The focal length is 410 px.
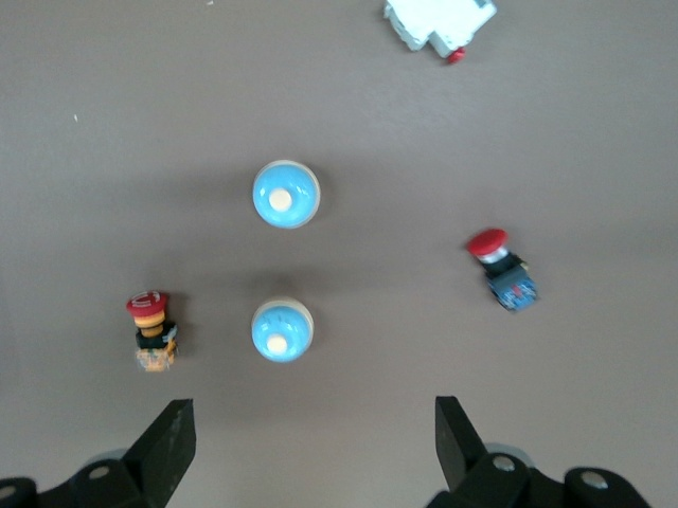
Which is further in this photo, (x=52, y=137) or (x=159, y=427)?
(x=52, y=137)

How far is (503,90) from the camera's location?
0.369m

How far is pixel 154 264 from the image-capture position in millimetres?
426

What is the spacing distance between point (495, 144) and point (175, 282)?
34.9cm

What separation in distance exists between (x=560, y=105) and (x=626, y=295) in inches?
8.19

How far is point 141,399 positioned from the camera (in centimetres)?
47.3

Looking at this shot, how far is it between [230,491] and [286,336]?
0.843ft

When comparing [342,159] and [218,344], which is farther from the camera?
[218,344]

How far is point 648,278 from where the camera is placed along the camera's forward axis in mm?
414

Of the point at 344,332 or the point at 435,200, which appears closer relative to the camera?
the point at 435,200

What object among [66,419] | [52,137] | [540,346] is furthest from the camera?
[66,419]

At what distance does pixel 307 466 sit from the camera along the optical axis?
493mm

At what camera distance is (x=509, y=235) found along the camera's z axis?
406mm

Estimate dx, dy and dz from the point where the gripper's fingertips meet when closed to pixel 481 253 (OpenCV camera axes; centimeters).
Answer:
(14.3, -6.2, 22.2)

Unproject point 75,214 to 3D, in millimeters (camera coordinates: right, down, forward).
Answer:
(-270, -42, 414)

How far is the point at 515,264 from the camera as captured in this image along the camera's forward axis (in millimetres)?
394

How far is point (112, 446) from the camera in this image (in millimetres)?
494

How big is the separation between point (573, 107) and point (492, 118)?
0.242 ft

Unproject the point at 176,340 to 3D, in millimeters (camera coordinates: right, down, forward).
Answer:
(-182, 93, 451)

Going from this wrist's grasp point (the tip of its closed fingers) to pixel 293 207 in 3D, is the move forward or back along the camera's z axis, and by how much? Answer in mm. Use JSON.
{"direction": "forward", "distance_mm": 203}

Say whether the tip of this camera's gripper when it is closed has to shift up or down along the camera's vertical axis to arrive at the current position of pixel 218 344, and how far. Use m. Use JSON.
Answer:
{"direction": "down", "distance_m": 0.038}

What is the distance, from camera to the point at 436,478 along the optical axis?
49.3 centimetres

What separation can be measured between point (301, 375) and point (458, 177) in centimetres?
27.0

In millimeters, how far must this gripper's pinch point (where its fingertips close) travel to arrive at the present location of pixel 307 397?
320

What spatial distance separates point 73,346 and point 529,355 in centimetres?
50.5

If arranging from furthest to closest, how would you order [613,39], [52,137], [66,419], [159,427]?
[66,419]
[52,137]
[613,39]
[159,427]

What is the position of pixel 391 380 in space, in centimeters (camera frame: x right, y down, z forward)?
(5.6, 13.9, 45.6)
